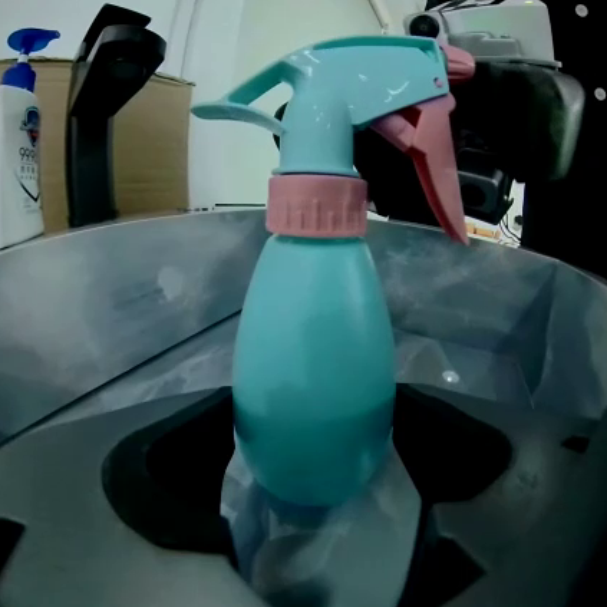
Please, the length of the pink collar located at [316, 204]? Answer in mm. Roughly is fine. Leave out the unit. 30
Measure the width of the pink collar located at [316, 204] from the image. Answer in mm. Roughly is fine. Leave out the unit. 18
How far away does the pink collar located at [316, 204] sit from the point where this was shot? Answer in mm. Roughly is fine. Leave out the unit. 58
